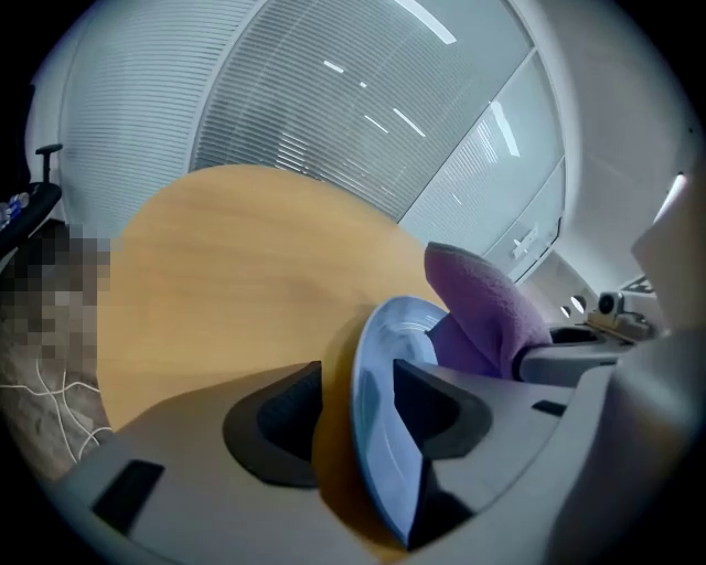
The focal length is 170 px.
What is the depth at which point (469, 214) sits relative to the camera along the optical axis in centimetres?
99.4

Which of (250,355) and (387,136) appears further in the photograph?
(387,136)

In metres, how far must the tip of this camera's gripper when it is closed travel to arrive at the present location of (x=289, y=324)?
0.069

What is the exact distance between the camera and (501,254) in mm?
1486

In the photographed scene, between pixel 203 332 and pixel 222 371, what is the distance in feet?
0.098

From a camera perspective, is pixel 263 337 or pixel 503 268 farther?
pixel 503 268

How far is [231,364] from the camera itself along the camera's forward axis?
3.39 inches

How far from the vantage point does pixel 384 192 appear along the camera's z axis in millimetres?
783

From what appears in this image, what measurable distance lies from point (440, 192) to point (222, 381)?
110.8 cm

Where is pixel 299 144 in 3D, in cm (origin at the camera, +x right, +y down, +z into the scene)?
(-22.5, -55.4, 54.0)

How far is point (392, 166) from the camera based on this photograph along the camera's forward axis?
27.21 inches

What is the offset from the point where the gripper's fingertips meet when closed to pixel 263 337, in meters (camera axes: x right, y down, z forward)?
(-0.077, -0.011, 0.002)

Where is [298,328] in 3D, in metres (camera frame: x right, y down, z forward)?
(-0.049, 0.040, 0.135)

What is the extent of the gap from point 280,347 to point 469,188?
1.233 meters

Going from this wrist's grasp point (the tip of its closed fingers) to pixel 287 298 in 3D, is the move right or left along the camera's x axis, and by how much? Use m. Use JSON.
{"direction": "left", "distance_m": 0.072}

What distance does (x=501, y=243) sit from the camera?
134.0 cm

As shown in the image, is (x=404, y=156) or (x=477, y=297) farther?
(x=404, y=156)

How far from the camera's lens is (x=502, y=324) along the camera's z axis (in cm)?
9.5

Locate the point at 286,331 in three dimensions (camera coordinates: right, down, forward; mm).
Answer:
(-56, 41, 126)

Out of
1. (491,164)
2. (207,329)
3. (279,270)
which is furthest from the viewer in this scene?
(491,164)

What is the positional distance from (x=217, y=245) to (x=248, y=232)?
0.047m

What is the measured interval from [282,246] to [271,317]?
0.106 meters

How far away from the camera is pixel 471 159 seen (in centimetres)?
70.4

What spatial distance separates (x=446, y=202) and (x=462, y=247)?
521 mm

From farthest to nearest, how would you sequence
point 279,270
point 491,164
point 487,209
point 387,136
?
point 487,209 → point 491,164 → point 387,136 → point 279,270

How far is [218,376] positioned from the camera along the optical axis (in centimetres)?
7.6
